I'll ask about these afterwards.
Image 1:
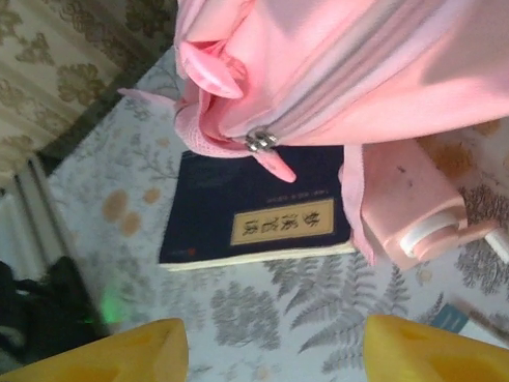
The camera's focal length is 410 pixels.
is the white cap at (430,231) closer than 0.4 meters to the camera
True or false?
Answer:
true
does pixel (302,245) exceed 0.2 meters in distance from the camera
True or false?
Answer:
true
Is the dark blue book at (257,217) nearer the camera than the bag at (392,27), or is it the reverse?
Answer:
bag
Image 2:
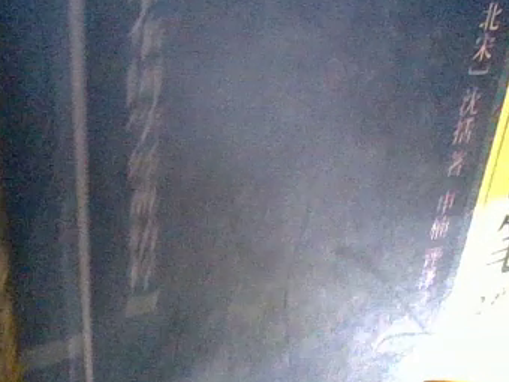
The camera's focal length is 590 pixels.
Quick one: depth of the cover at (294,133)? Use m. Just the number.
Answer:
0.088
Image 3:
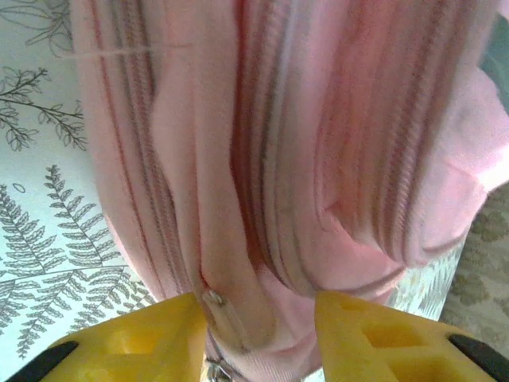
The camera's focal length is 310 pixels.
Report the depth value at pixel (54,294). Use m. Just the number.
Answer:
0.148
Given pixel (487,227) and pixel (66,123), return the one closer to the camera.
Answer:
pixel (66,123)
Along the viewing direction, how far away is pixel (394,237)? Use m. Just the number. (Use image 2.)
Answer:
0.108
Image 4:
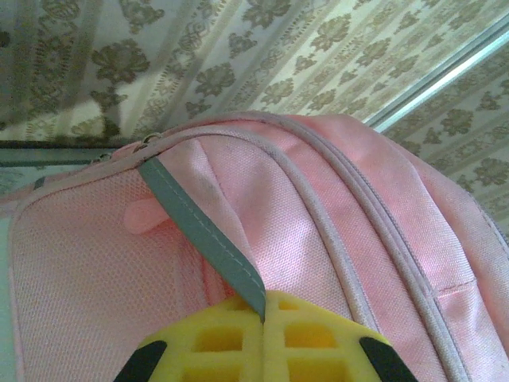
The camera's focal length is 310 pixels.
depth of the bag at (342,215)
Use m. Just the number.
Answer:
0.136
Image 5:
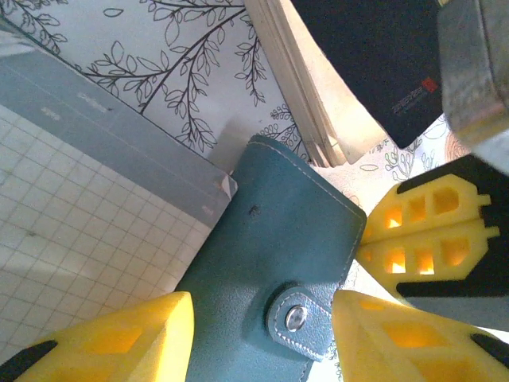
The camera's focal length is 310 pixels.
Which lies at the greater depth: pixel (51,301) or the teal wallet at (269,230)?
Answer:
teal wallet at (269,230)
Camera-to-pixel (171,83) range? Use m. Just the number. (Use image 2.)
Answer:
0.076
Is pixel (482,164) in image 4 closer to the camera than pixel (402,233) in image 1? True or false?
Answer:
false
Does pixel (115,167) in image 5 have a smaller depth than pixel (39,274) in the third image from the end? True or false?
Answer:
true
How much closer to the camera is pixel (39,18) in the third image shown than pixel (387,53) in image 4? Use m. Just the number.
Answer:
0.475
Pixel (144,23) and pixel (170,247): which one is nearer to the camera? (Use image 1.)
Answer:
pixel (170,247)
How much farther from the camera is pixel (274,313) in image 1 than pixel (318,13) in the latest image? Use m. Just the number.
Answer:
0.224
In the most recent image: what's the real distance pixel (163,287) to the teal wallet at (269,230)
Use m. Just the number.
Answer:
0.039
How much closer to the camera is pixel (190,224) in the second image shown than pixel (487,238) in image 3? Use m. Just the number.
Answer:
0.563
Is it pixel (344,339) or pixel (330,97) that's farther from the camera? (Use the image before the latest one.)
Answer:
pixel (330,97)
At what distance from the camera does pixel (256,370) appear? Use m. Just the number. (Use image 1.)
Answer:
0.315
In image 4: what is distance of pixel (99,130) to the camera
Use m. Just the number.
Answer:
0.467
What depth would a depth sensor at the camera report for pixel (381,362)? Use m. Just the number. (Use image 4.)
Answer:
0.056
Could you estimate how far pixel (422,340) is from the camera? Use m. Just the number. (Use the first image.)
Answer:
0.076
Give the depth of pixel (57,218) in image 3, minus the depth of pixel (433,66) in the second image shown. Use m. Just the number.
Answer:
0.044
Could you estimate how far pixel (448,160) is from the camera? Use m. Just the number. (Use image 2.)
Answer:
0.108
